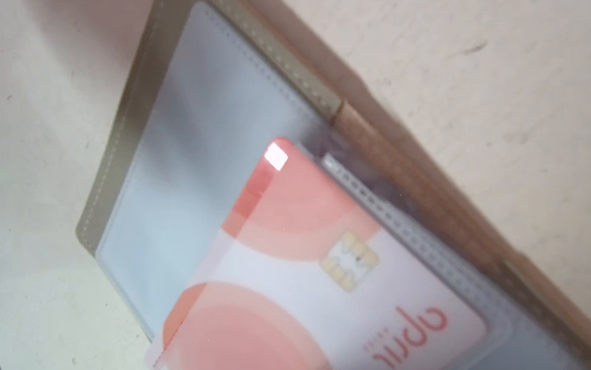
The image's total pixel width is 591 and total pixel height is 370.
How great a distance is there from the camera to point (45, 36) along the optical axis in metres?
0.15

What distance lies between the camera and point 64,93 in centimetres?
15.1

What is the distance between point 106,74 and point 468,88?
11.5cm

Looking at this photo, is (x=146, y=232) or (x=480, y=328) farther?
(x=146, y=232)

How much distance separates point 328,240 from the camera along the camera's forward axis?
0.08m

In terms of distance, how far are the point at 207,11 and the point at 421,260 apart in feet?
0.25

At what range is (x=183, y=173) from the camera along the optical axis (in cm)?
11.1

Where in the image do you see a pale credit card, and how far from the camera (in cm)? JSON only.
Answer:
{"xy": [294, 305], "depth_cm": 8.9}

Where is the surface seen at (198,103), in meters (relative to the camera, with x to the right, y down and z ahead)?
(-0.025, -0.020, 0.104)

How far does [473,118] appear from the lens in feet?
0.24

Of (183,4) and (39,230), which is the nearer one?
(183,4)

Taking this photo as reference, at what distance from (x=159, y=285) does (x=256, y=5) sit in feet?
0.27

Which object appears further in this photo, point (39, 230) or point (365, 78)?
point (39, 230)

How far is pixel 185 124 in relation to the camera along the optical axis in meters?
0.11

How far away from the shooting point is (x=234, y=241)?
0.09 meters

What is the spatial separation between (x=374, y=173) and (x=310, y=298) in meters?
0.03

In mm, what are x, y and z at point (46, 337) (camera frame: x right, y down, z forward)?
(-119, 69, 194)

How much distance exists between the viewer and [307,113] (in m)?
0.09
